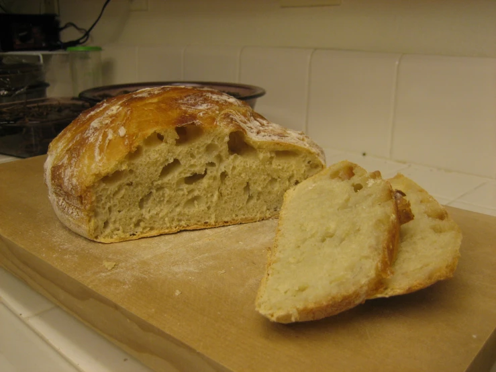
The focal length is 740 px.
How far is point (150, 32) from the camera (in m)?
1.060
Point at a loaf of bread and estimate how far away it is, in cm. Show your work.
Position in the image: (172, 165)
Opposite edges: (45, 175), (323, 153)
Span in pixels = √((323 - 45)² + (175 - 153)²) = 279 px
Physical span ≈ 24.5 cm
Depth = focal length · physical span / span in pixels = 740 · 24.5 / 279 = 65.0 cm
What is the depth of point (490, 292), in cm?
54.6
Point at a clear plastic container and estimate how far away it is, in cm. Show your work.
Position in the image: (85, 67)
Opposite edges: (84, 90), (86, 46)
Span in pixels = √((86 - 84)² + (90 - 46)²) = 44 px
Physical span ≈ 6.6 cm
Depth = focal length · physical span / span in pixels = 740 · 6.6 / 44 = 111.0 cm
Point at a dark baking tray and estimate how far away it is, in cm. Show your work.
Position in the image: (134, 86)
Opposite edges: (79, 93), (264, 89)
Span in pixels = √((264 - 79)² + (93 - 89)²) = 185 px
Physical span ≈ 21.2 cm
Depth = focal length · physical span / span in pixels = 740 · 21.2 / 185 = 84.8 cm
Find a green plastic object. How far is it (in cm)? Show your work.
Position in the image: (84, 48)
Opposite edges: (67, 48), (101, 48)
Span in pixels = 101 - 67 = 34 px
Physical span ≈ 4.9 cm
Depth = focal length · physical span / span in pixels = 740 · 4.9 / 34 = 106.6 cm
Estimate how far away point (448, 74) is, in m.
0.749
